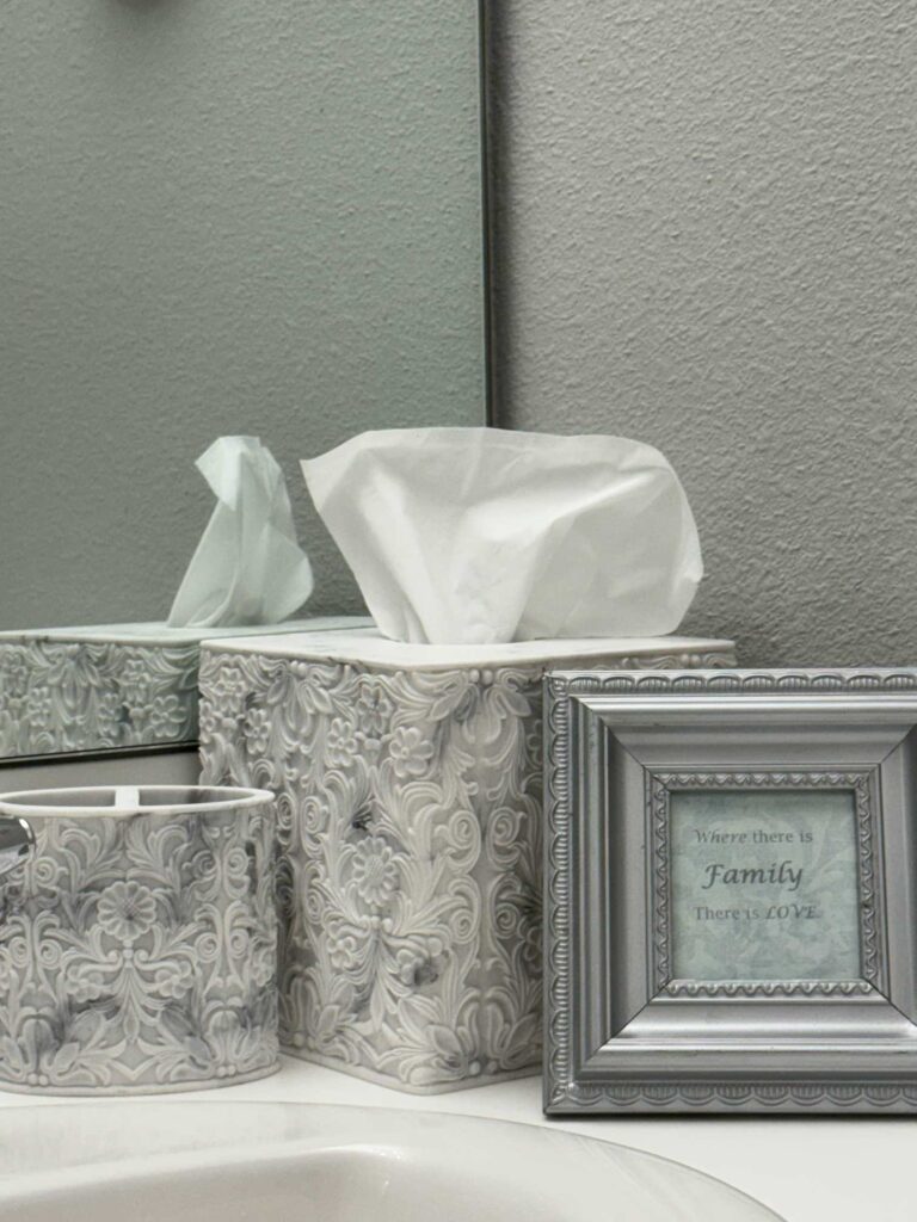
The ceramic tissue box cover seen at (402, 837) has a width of 15.0 cm.
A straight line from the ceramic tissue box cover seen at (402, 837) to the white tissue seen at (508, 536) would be 13.7 cm long.
